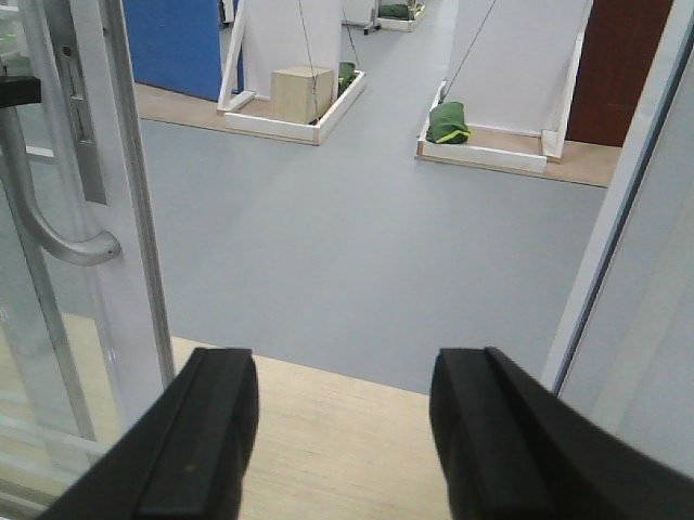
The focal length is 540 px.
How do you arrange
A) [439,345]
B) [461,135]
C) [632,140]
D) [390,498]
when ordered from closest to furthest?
1. [632,140]
2. [390,498]
3. [439,345]
4. [461,135]

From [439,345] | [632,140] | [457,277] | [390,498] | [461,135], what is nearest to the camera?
[632,140]

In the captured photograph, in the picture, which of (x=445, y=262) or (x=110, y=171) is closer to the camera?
(x=110, y=171)

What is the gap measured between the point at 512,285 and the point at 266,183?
1.12 meters

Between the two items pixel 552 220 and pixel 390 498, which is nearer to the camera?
pixel 390 498

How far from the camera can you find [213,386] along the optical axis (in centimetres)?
10.2

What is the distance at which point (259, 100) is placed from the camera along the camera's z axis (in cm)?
318.5

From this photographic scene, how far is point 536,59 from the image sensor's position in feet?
9.10

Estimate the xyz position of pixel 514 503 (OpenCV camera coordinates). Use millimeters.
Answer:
(24, 37, 76)

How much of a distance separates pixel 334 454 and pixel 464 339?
0.57 metres

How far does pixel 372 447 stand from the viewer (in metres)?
1.22

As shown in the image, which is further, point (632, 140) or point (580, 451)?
point (632, 140)

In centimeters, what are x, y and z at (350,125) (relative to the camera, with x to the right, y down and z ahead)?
(3.9, -64.6, 297.5)

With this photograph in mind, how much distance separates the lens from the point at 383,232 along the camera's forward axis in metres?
2.05

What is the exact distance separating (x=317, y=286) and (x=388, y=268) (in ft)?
0.89

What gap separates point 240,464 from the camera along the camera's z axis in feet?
0.33

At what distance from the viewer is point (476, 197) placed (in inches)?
91.61

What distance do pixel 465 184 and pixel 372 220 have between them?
22.21 inches

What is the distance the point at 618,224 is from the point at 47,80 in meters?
0.53

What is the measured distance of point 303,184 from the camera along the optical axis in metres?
2.35

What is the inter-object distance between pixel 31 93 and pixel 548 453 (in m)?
0.55

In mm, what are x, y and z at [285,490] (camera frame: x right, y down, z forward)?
(-120, 517, 1121)

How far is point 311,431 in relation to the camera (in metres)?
1.25
